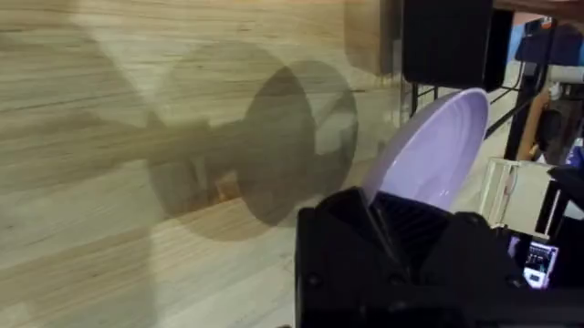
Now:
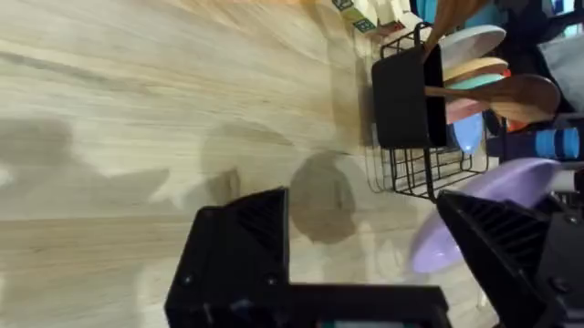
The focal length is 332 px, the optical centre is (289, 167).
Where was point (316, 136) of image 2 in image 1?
[319, 73]
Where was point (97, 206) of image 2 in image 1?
out of view
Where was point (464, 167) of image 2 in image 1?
hidden
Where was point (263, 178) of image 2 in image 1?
[245, 150]
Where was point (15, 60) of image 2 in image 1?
out of view
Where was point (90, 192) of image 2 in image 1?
out of view
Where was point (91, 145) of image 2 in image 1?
out of view
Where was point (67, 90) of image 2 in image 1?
out of view
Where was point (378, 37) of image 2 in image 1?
out of view
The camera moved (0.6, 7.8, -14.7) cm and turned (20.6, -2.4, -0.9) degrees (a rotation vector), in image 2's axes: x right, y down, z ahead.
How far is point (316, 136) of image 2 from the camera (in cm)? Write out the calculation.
Match in image 1: (319, 73)
Lens distortion: small
With the camera's turn undone = (319, 73) rotated by (-20.6, 2.4, 0.9) degrees = (332, 195)
Shift in y = 195 - 136 = 59 px
Pixels from centre = 195 - 167 = 28 px
Depth = (focal length · move down - pixels from centre · move ahead) / shift = (332 · 7.8 - 28 · (-14.7)) / 59 = (2589.6 - (-411.6)) / 59 = 3001.2 / 59 = 50.9 cm
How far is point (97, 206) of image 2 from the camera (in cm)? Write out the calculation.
Match in image 1: out of view, so can't triangulate
Depth by eye ≈ 31.0 cm
